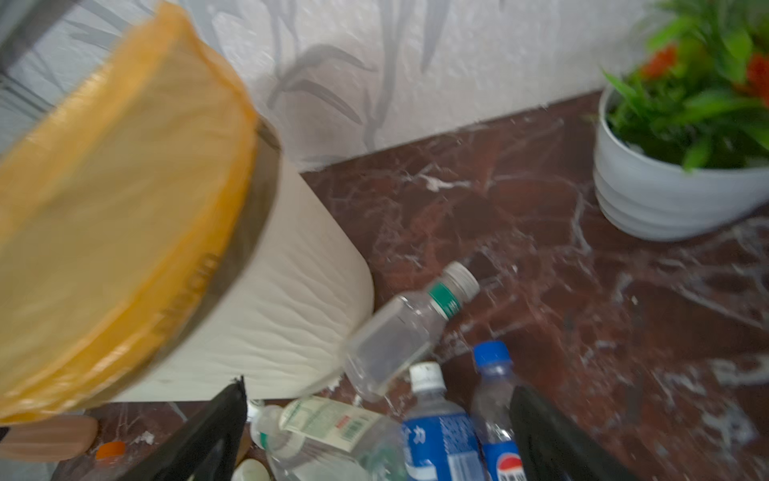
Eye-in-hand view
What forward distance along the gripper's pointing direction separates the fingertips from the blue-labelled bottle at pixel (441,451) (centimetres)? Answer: 5.5 centimetres forward.
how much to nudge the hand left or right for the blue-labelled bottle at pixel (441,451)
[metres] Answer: Something like 0.054 metres right.
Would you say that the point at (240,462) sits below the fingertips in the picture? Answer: Yes.
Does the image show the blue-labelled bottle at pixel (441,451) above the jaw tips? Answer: No.
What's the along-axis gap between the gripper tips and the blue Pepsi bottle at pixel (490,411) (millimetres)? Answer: Close to 73 millimetres.
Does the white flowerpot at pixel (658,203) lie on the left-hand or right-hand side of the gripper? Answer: Hmm, right.
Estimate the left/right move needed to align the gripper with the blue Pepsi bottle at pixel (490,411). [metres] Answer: Roughly 0.094 metres right.
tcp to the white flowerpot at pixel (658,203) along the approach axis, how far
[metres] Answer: About 0.138 metres, forward only.
